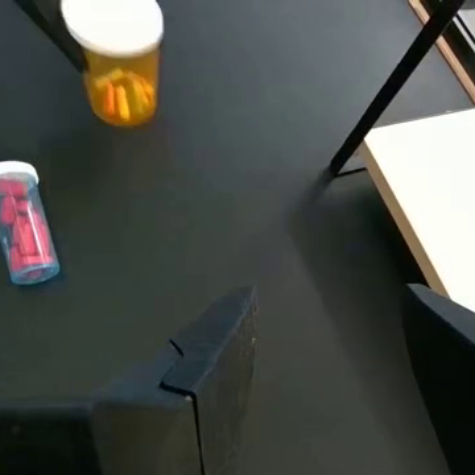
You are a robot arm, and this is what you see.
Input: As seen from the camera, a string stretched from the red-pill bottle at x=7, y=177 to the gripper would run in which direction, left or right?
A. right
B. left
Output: A. right
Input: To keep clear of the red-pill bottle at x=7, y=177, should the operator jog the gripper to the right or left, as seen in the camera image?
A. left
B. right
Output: B. right
